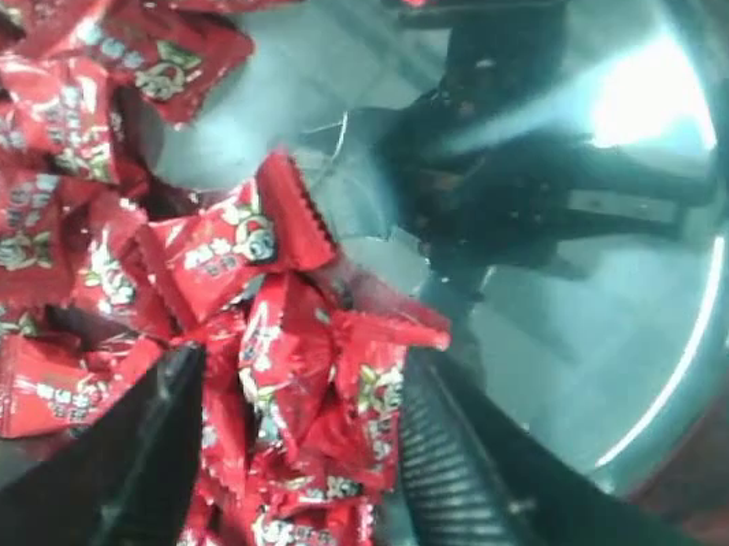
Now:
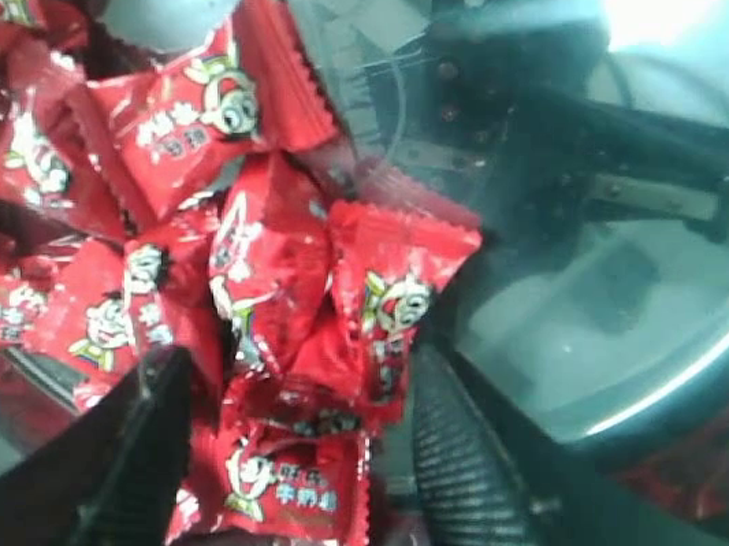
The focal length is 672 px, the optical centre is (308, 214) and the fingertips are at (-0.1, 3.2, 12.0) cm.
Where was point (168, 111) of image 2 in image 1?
[209, 244]
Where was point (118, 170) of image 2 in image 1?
[170, 286]
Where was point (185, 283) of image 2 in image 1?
[217, 372]
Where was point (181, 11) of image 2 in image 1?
[217, 167]
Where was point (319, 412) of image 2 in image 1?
[327, 480]
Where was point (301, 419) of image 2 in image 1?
[313, 486]
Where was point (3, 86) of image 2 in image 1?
[84, 226]
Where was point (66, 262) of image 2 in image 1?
[123, 356]
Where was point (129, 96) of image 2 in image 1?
[178, 231]
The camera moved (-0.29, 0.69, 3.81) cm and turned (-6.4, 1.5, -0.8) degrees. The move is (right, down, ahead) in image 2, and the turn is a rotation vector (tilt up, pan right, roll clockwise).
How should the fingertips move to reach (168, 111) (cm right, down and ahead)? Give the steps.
Match in image 1: (209, 244)
Lens distortion: small
Corrected for the turn = (209, 244) rotated by (6.4, -1.5, 0.8) degrees = (191, 167)
Disparity in y = 167 - 111 = 56 px
Pixels from centre = 167 - 214 = -47 px
Depth = (focal length * move down - pixels from centre * move ahead) / disparity = (672 * 0.69 - (-47) * 3.81) / 56 = (463.68 - (-179.07)) / 56 = 642.75 / 56 = 11.5 cm
Right of the camera = (x - centre x) * depth / focal length = (168 - 308) * 11.5 / 672 = -2.4 cm
Down from the camera = (y - centre y) * depth / focal length = (111 - 214) * 11.5 / 672 = -1.8 cm
From the fingertips = (right, down, depth) - fingertips = (-2.4, -1.8, 11.5) - (-0.1, 3.2, 12.0) = (-2.3, -5.0, -0.5) cm
Is that point where the fingertips would close? no
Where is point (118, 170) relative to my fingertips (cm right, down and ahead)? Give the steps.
Match in image 1: (170, 286)
Lens distortion: small
Corrected for the turn = (170, 286) rotated by (6.4, -1.5, 0.8) degrees = (152, 209)
Disparity in y = 209 - 170 = 39 px
Pixels from centre = 209 - 214 = -5 px
Depth = (focal length * move down - pixels from centre * move ahead) / disparity = (672 * 0.69 - (-5) * 3.81) / 39 = (463.68 - (-19.05)) / 39 = 482.73 / 39 = 12.4 cm
Right of the camera = (x - centre x) * depth / focal length = (118 - 308) * 12.4 / 672 = -3.5 cm
Down from the camera = (y - centre y) * depth / focal length = (170 - 214) * 12.4 / 672 = -0.8 cm
From the fingertips = (right, down, depth) - fingertips = (-3.5, -0.8, 12.4) - (-0.1, 3.2, 12.0) = (-3.4, -4.0, 0.4) cm
Is that point where the fingertips would close? no
